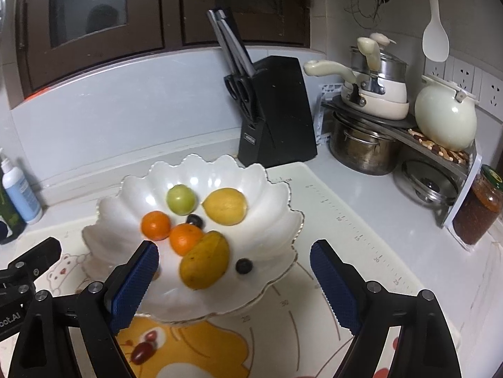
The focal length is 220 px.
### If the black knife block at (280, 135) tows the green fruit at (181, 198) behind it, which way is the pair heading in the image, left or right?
Right.

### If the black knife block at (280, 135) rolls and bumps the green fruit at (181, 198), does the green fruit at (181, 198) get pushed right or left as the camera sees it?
Left.

